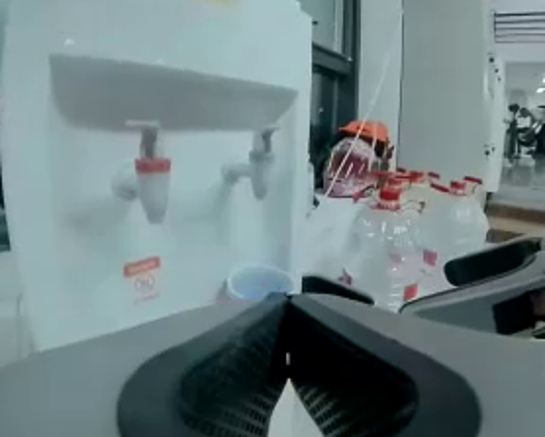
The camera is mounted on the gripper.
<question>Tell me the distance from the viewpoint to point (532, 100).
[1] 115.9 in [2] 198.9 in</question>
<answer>[2]</answer>
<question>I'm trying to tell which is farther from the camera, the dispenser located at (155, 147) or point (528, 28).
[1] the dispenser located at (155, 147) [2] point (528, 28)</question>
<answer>[2]</answer>
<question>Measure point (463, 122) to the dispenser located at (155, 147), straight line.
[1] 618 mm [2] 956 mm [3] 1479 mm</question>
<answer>[3]</answer>
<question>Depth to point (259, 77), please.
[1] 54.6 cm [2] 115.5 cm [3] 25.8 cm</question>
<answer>[3]</answer>
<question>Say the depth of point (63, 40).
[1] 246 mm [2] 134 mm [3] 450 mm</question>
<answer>[2]</answer>
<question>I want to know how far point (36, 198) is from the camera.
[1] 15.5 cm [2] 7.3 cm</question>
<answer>[1]</answer>
